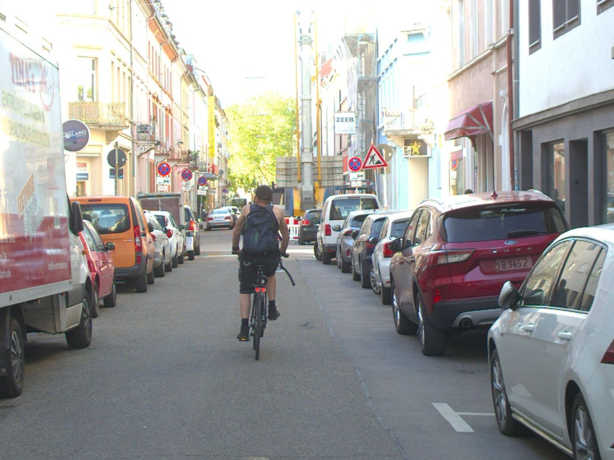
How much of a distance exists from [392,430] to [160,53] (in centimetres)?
7027

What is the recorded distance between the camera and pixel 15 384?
479 inches

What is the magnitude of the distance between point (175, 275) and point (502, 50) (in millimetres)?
10046

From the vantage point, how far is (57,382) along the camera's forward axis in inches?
526

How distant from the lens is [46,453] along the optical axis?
9291mm

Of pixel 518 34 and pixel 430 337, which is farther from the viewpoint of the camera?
pixel 518 34

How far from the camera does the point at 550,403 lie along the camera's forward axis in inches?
339

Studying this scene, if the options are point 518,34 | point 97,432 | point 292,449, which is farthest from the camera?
point 518,34

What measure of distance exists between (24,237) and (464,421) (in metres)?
3.93

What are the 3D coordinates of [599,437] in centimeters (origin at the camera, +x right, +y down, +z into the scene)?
(148, 105, 746)

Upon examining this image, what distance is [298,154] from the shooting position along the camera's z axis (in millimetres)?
69880

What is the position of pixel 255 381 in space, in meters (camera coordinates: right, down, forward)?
(-0.46, 1.34, 13.07)

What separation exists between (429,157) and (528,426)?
50.8 meters

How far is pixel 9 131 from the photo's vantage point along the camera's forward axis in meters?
11.7

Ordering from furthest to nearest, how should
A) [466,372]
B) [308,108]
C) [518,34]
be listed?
[308,108] > [518,34] > [466,372]

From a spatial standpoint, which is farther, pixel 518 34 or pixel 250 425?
pixel 518 34

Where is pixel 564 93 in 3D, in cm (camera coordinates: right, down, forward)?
(496, -261, 2836)

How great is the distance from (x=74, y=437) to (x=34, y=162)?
3.30 metres

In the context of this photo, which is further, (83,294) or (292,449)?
(83,294)

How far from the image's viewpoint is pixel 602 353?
24.5 feet

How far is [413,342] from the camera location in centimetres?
1701

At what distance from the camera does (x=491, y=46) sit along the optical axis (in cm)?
3904

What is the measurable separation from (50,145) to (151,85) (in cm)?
6099
